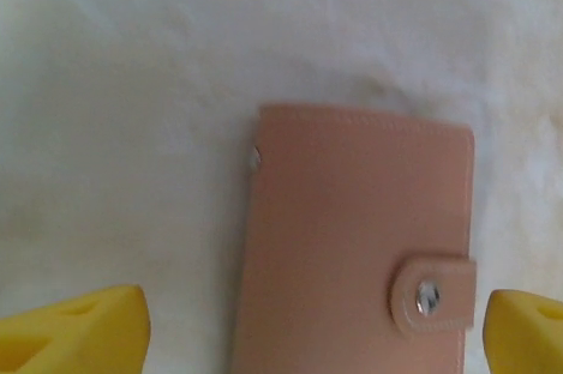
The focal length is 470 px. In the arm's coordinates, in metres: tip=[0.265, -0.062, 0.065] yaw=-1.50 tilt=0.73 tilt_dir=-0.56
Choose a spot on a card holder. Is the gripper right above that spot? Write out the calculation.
Card holder: at (351, 267)
Going straight down, the gripper lands at: (254, 281)
Offset right in the image ≈ 0.024 m
Offset up in the image ≈ 0.003 m
Image right, in the arm's axes = (cos(yaw), sin(yaw)) = (cos(-1.50), sin(-1.50)) = (0.071, -0.997)
Image up, in the arm's axes = (-sin(yaw), cos(yaw)) = (0.997, 0.071)
Move = offset right × image right + offset up × image up = 0.024 × (0.071, -0.997) + 0.003 × (0.997, 0.071) = (0.005, -0.024) m
New position = tip + move = (0.265, -0.062) + (0.005, -0.024) = (0.270, -0.086) m
Length of the move = √(0.005² + (-0.024)²) = 0.025 m
Lined up (within 0.02 m)? 0.025 ≥ 0.02, so no
